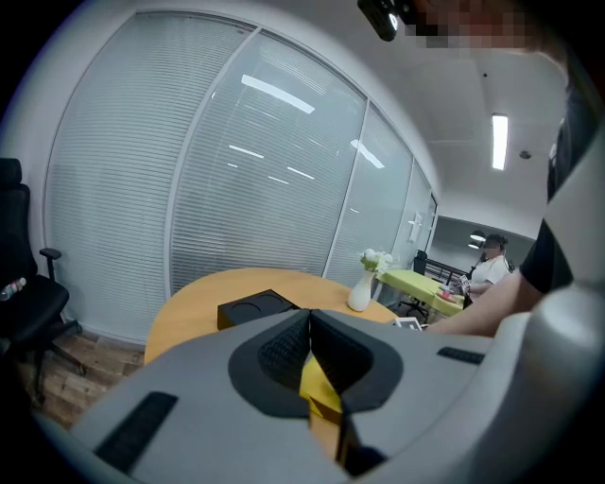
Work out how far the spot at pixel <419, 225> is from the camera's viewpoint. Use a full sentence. The distance between the lens and the spot at pixel <419, 225> is 210.0 centimetres.
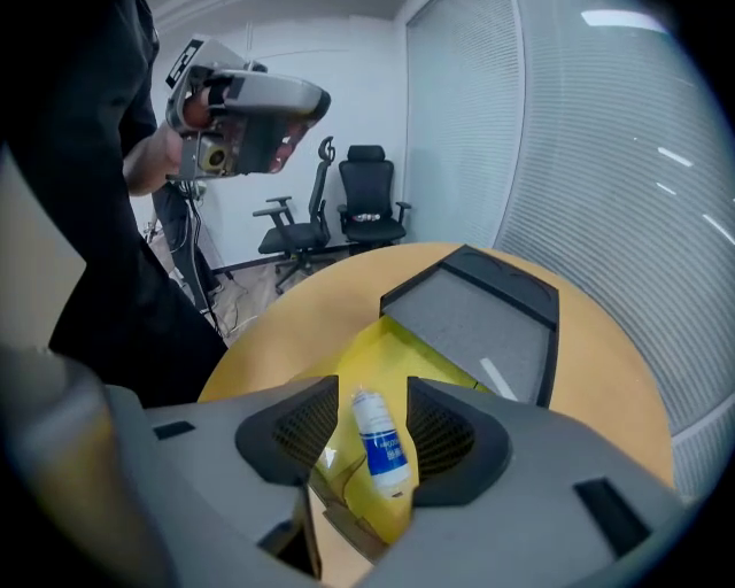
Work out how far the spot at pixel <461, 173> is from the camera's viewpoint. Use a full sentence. The distance between the lens and the spot at pixel <461, 173> is 82.5 centimetres.
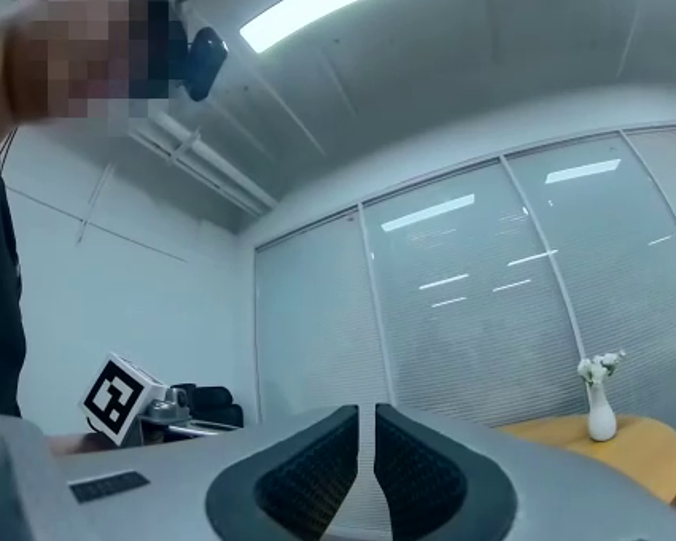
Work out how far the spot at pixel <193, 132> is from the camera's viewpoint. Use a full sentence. The distance between the lens and the spot at pixel <193, 132> is 142.0 centimetres.
